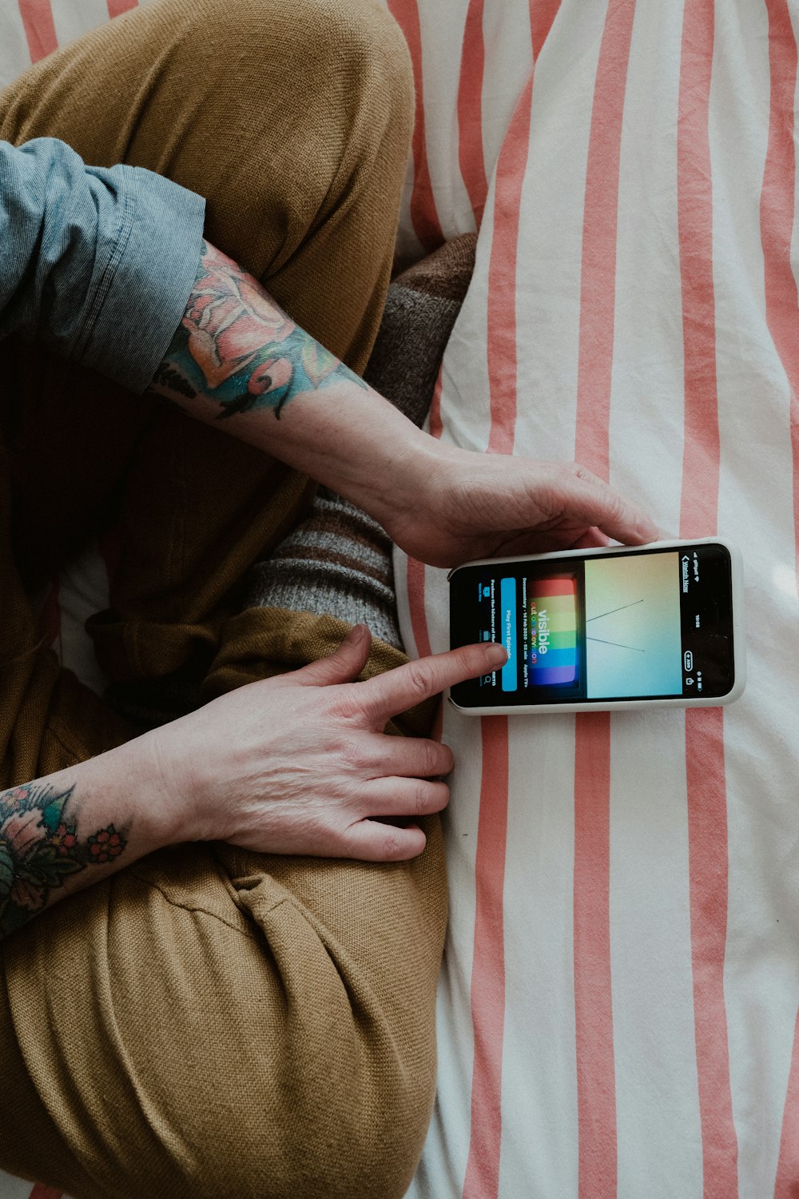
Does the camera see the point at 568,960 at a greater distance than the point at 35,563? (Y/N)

N.

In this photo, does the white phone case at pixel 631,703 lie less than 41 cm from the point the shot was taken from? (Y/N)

N.

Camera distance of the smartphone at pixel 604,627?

70.7 cm.

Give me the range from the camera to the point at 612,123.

77.8 cm.

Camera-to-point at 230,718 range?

71.3 cm.

